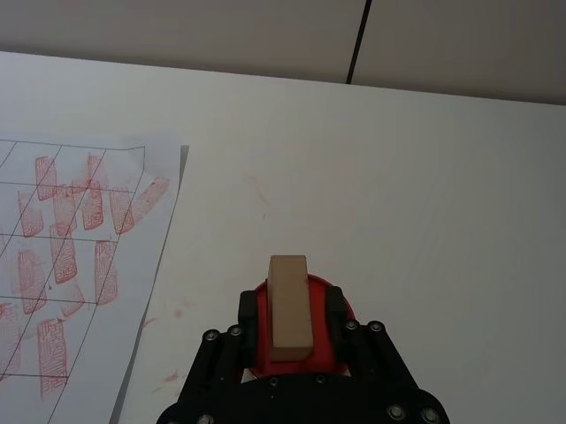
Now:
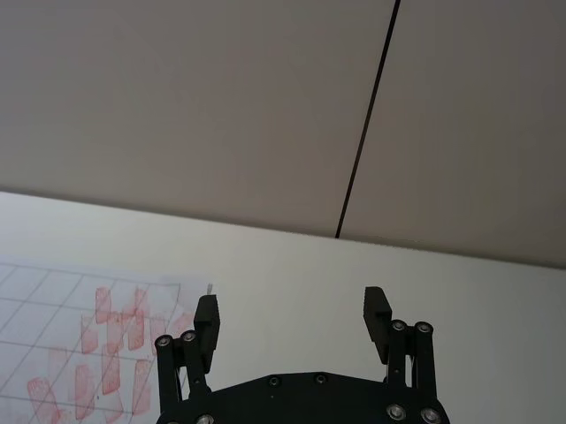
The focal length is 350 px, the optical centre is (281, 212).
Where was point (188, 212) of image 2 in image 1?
[153, 60]
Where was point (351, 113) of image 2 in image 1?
out of view
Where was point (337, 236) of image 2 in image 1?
[348, 81]
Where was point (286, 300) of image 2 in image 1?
[286, 162]
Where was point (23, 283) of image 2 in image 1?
out of view
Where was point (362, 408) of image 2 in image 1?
on the gripper
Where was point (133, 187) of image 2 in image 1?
[72, 26]
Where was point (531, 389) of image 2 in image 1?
out of view
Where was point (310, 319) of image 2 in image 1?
[319, 183]
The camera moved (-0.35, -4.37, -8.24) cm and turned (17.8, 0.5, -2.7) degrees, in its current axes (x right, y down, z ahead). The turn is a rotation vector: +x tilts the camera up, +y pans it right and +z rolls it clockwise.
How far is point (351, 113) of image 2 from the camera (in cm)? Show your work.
Match in image 1: out of view, so can't triangulate
Depth ≈ 34.3 cm
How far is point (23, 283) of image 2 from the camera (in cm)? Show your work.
Match in image 1: out of view, so can't triangulate
Depth ≈ 33.1 cm
